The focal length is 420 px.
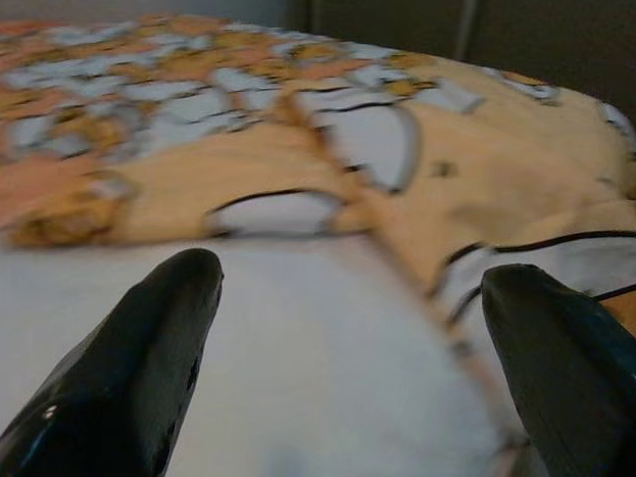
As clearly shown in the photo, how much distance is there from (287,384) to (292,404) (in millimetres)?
13

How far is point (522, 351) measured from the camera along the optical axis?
0.277ft

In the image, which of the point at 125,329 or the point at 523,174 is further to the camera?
the point at 523,174

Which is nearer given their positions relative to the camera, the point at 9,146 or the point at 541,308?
the point at 541,308

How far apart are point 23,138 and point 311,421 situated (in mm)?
449

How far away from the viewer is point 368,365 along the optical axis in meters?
0.270

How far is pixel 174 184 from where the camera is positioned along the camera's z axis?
14.66 inches

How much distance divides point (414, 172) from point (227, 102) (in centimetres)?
33.2

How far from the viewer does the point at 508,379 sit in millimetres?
93

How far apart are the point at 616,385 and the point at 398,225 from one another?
27.0cm

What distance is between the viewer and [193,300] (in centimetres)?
8.6

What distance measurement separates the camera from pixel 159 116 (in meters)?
0.527

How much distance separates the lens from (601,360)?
0.205 feet

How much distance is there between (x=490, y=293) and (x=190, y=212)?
0.290m

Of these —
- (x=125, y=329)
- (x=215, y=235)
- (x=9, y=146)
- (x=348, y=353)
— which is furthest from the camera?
(x=9, y=146)

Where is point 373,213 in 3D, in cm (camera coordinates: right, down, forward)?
(4.4, -1.9, 33.4)

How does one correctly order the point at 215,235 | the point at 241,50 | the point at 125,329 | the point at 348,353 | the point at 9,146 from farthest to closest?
the point at 241,50, the point at 9,146, the point at 215,235, the point at 348,353, the point at 125,329

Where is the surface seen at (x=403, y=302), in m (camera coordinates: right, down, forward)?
(0.062, 0.047, 0.303)

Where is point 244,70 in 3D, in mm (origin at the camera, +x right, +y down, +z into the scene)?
(-128, -292, 727)

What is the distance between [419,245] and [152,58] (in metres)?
0.686

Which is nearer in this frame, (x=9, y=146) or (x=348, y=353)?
(x=348, y=353)

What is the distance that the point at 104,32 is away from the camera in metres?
0.890

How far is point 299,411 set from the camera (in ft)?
0.795
